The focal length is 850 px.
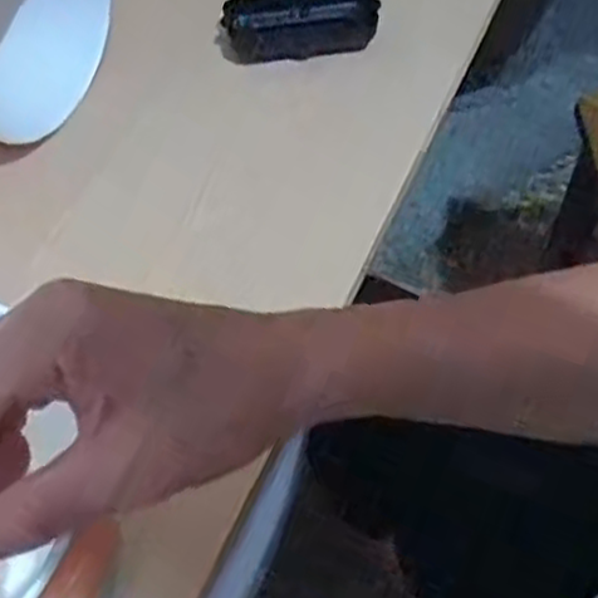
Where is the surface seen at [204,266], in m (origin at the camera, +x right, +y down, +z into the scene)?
(-0.118, -0.040, 1.053)

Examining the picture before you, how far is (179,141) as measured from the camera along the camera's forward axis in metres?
0.95

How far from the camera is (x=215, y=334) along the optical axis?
0.940 feet

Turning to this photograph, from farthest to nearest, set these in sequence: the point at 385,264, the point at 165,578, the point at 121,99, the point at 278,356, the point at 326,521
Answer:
the point at 385,264
the point at 121,99
the point at 326,521
the point at 165,578
the point at 278,356

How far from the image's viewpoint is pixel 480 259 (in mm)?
1315

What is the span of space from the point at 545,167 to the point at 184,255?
644 mm

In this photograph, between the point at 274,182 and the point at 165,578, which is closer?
the point at 165,578

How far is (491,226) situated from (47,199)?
65.4 cm

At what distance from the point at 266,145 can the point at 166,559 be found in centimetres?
58.4

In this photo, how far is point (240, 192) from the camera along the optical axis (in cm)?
98.3

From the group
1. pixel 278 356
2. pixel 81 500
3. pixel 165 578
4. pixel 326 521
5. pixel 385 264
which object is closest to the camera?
pixel 81 500

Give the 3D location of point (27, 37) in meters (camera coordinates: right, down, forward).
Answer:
(-0.187, -0.180, 0.577)

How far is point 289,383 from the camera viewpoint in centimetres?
29.7

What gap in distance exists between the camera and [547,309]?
335 millimetres

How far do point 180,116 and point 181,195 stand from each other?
10.6 centimetres

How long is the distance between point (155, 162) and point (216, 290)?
0.18 m

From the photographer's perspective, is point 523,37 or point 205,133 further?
point 523,37

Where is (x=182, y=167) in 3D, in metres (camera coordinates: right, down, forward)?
(-0.134, -0.152, 0.976)

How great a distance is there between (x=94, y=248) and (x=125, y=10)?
30.2 cm

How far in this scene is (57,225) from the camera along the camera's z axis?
1.02 m

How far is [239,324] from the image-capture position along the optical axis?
0.973ft

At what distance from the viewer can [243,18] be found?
613 mm

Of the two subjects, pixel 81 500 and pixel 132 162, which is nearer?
pixel 81 500
